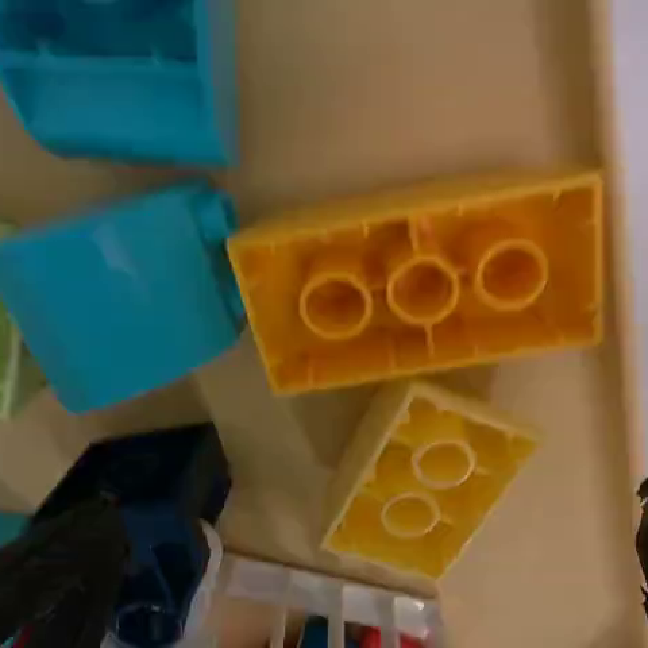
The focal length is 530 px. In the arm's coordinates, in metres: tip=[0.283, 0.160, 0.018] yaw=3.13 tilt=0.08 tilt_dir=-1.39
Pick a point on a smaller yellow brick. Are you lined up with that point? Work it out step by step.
Smaller yellow brick: at (444, 490)
Where the gripper would land: (385, 447)
Gap right in the image ≈ 0.013 m
Gap up in the image ≈ -0.014 m
Image right, in the arm's axes = (cos(yaw), sin(yaw)) = (cos(3.13), sin(3.13)) = (-1.000, 0.012)
Image up, in the arm's axes = (-sin(yaw), cos(yaw)) = (-0.012, -1.000)
Move = gap right × image right + gap up × image up = 0.013 × (-1.000, 0.012) + (-0.014) × (-0.012, -1.000) = (-0.013, 0.014) m
Goal = tip + move = (0.283, 0.160) + (-0.013, 0.014) = (0.270, 0.174) m
Length of the move = √((-0.013)² + 0.014²) = 0.019 m
Lined up (within 0.02 m)? 0.019 < 0.02, so yes
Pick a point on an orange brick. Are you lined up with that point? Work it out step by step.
Orange brick: at (551, 258)
Where the gripper would land: (385, 447)
Gap right in the image ≈ 0.032 m
Gap up in the image ≈ 0.042 m
Image right, in the arm's axes = (cos(yaw), sin(yaw)) = (cos(3.13), sin(3.13)) = (-1.000, 0.012)
Image up, in the arm's axes = (-sin(yaw), cos(yaw)) = (-0.012, -1.000)
Move = gap right × image right + gap up × image up = 0.032 × (-1.000, 0.012) + 0.042 × (-0.012, -1.000) = (-0.033, -0.042) m
Goal = tip + move = (0.283, 0.160) + (-0.033, -0.042) = (0.250, 0.118) m
Length of the move = √((-0.033)² + (-0.042)²) = 0.053 m
Lined up (within 0.02 m)? 0.053 ≥ 0.02, so no
